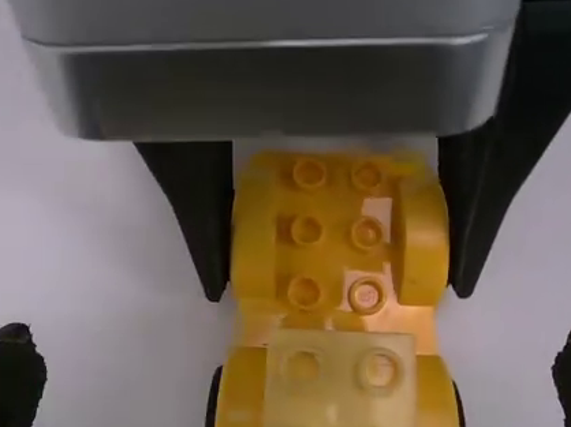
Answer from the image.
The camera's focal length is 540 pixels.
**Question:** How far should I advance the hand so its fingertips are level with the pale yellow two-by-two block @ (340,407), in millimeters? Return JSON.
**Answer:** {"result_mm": 8}

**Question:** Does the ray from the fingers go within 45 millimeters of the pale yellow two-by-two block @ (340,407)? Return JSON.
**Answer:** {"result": true}

